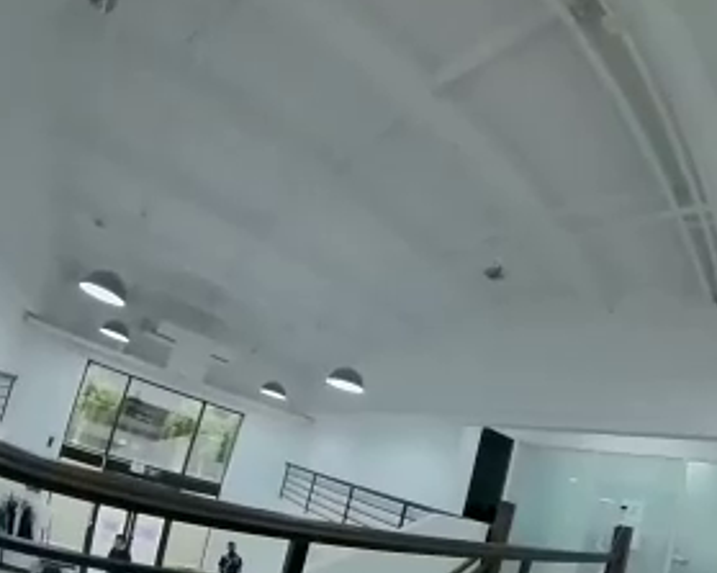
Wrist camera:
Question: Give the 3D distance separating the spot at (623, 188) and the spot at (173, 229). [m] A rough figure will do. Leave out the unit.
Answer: 4.9

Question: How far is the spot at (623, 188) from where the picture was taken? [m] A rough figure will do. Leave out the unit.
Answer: 2.6

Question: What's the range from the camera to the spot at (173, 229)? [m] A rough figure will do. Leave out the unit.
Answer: 5.1

